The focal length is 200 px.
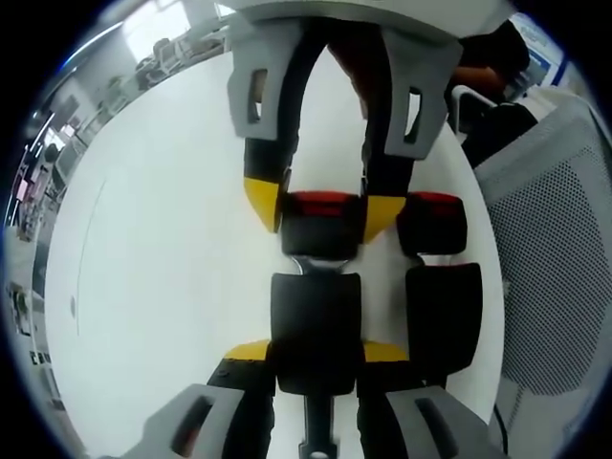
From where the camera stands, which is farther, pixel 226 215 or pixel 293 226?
pixel 226 215

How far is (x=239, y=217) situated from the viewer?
15.7cm

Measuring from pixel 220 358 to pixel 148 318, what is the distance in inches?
3.35

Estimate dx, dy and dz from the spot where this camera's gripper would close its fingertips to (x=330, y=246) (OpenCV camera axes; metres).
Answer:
(0.006, -0.056, 0.009)

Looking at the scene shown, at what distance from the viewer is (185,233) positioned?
15.5cm

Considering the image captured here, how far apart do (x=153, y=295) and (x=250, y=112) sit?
0.172 meters

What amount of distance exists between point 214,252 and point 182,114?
0.262 m

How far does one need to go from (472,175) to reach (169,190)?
330 millimetres

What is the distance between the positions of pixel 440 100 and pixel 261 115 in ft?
0.272

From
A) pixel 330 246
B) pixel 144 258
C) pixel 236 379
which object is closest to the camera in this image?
pixel 236 379

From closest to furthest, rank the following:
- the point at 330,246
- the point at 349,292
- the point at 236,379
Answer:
the point at 236,379 < the point at 349,292 < the point at 330,246

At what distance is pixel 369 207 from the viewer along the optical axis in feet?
0.354

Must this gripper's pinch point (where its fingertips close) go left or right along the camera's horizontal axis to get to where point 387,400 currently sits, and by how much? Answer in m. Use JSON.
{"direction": "right", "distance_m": 0.021}

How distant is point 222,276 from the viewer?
0.142 meters

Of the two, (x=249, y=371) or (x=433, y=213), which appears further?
(x=433, y=213)

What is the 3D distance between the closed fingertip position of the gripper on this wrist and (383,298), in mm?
52

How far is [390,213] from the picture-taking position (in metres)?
0.110

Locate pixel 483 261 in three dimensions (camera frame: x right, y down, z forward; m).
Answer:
(0.152, 0.017, 0.135)

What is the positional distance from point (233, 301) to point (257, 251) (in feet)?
0.138

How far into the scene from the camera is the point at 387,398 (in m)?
0.051

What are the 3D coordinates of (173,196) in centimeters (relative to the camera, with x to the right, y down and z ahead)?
(-14.5, -4.8, 16.9)

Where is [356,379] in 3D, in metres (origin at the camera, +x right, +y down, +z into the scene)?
(0.022, 0.071, 0.087)

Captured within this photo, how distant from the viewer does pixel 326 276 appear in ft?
0.349

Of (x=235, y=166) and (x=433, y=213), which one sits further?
(x=235, y=166)

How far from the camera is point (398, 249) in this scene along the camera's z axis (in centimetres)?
14.3

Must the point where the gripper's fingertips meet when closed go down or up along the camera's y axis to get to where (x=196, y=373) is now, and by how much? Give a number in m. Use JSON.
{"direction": "down", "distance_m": 0.047}

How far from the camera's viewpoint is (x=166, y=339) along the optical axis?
0.127 meters
